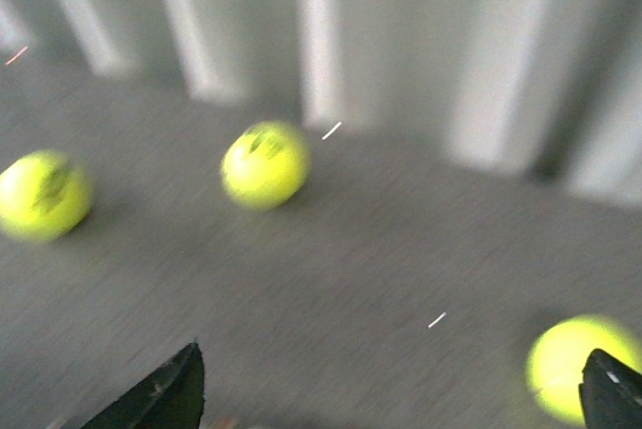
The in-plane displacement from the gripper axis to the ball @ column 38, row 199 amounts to 26.7 cm left and 9.5 cm down.
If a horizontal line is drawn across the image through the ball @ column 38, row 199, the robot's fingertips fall below it.
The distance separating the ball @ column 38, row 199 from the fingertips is 40.8 cm.
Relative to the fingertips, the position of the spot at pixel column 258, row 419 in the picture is lower.
